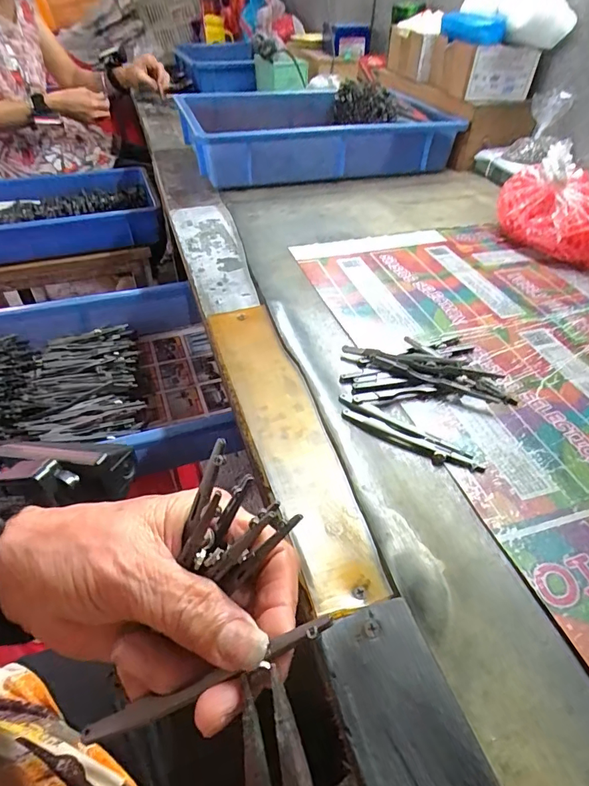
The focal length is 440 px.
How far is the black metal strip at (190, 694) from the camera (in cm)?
15.3
